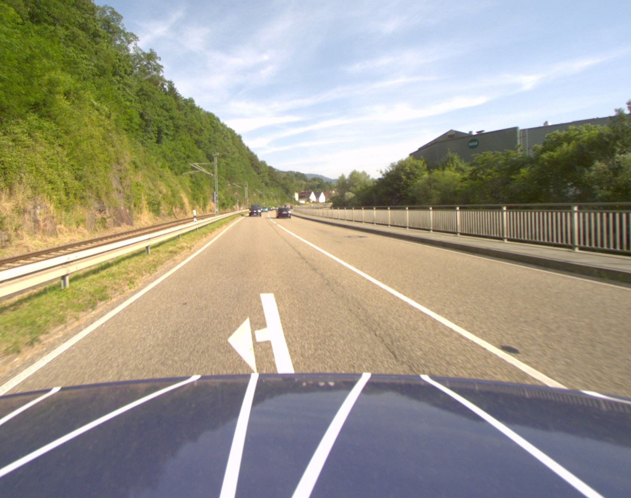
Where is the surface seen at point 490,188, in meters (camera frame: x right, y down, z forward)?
(22.25, -8.27, 47.94)

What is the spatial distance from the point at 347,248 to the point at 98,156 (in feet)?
76.6

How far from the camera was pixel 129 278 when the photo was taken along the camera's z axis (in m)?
6.61

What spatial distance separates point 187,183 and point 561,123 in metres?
67.9

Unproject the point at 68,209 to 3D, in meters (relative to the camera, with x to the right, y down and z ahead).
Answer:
(-14.90, -2.26, 17.42)

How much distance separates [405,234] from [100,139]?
2582cm

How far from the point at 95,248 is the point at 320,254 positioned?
914cm

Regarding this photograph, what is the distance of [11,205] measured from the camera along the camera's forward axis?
12907mm

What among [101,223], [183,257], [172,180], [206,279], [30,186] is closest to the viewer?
[206,279]

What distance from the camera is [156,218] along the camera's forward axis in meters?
36.1

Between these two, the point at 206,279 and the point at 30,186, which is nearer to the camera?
the point at 206,279

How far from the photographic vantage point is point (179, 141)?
64599 millimetres

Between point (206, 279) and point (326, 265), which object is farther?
point (326, 265)

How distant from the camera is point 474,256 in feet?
35.8

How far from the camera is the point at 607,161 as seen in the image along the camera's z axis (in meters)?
35.1

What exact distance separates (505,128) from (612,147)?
39922 mm

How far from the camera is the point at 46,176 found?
52.1ft

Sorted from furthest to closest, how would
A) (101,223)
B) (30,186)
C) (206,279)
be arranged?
(101,223)
(30,186)
(206,279)

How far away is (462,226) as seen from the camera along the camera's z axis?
13.9 metres

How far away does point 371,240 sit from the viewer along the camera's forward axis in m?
15.5

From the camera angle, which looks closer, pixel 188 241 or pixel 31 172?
pixel 188 241

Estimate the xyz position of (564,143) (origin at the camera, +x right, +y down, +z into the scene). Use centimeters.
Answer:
(2502, -1120, 3853)

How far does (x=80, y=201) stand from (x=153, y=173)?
24.0 m
